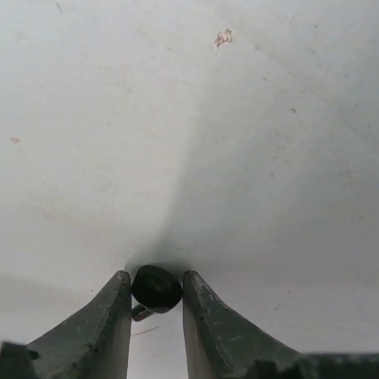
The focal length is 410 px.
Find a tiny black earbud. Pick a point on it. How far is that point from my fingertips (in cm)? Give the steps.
Where the fingertips would meet: at (155, 277), depth ~ 14.9 cm
Tiny black earbud: at (155, 289), depth ~ 14.2 cm
Ahead = object depth - fingertip depth = 14.2 - 14.9 = -0.7 cm
Right of the fingertips ~ 0.0 cm
Down from the fingertips ~ 0.4 cm
Total distance = sqrt(ahead**2 + right**2 + down**2) = sqrt((-0.7)**2 + 0.0**2 + 0.4**2) = 0.8 cm
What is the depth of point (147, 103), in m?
0.11
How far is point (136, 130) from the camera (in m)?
0.12
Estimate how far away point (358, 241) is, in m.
0.13
